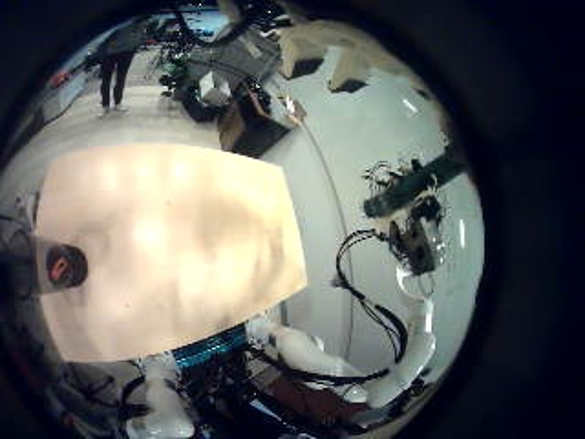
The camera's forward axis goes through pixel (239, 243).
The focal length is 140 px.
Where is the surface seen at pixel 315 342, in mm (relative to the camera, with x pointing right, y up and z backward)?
(236, -308, -325)

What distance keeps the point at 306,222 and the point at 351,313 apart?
913mm

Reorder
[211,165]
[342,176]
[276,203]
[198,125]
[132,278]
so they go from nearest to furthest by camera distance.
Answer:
1. [132,278]
2. [211,165]
3. [276,203]
4. [342,176]
5. [198,125]

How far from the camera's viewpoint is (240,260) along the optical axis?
1.769 ft

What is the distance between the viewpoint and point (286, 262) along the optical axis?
2.230 ft

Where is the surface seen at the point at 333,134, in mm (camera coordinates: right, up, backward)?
(793, 911, -786)

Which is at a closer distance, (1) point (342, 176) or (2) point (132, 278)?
(2) point (132, 278)

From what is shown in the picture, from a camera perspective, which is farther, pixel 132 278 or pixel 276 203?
pixel 276 203

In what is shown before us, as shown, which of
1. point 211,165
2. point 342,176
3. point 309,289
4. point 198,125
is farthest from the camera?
point 198,125

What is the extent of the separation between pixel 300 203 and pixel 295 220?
0.54 metres

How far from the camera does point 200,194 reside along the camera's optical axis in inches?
19.20

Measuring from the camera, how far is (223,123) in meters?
1.36

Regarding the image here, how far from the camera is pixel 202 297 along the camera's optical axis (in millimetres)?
438

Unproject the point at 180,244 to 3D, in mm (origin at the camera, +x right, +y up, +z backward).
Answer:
(-192, -3, -427)

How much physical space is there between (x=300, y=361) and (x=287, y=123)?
1684 mm

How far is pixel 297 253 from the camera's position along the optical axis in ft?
2.43

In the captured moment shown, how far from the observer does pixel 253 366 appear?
3.742 ft

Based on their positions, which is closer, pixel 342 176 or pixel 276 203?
pixel 276 203

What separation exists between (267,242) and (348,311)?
3.331 feet

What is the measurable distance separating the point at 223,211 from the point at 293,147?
1208 mm

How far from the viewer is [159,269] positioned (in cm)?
38.2

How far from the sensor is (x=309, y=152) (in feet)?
3.34

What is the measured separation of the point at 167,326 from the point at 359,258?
1221 mm
